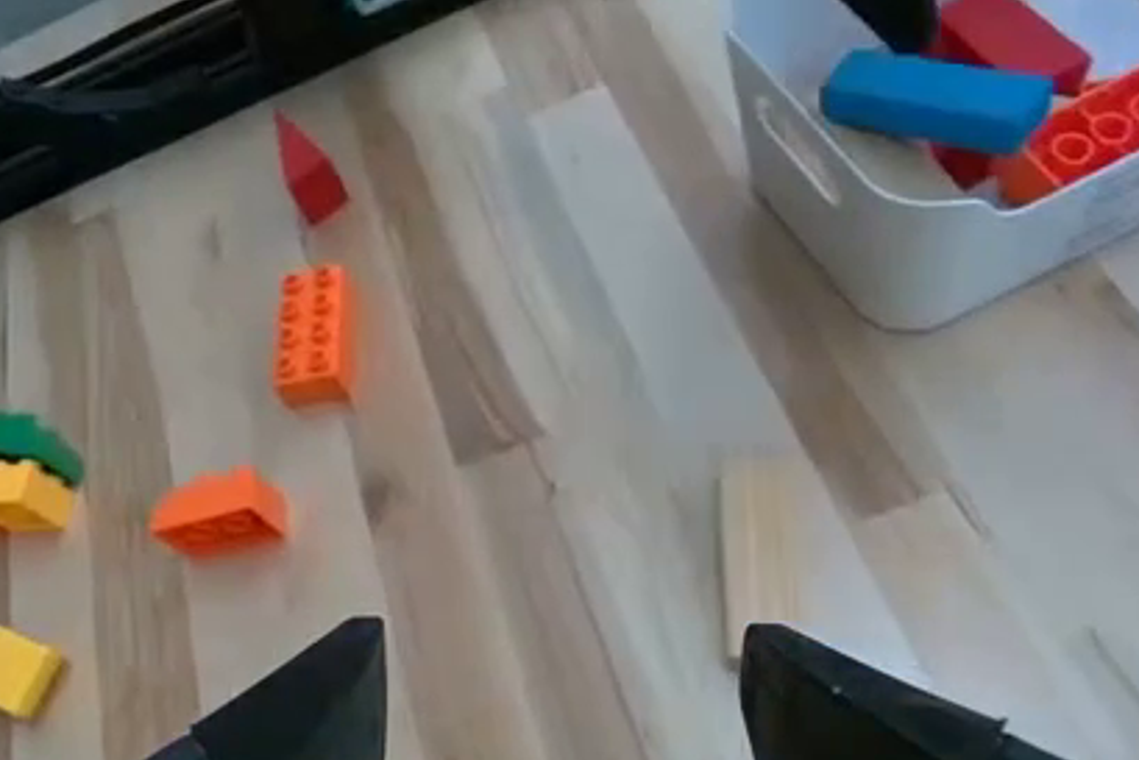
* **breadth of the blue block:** 28 mm
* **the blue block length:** 77 mm
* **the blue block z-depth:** 333 mm
